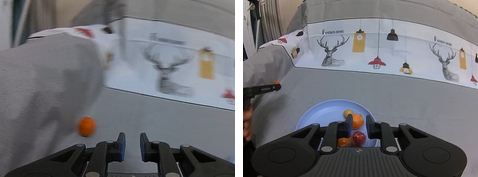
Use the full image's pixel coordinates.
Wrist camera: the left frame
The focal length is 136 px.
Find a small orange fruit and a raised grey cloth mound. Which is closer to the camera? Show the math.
Small orange fruit: at (86, 126), depth: about 23.9 cm
Raised grey cloth mound: at (37, 90), depth: about 14.6 cm
Compare the depths: 14.6 < 23.9
Answer: raised grey cloth mound
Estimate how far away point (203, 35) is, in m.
0.429
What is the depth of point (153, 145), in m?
0.107
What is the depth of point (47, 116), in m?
0.169
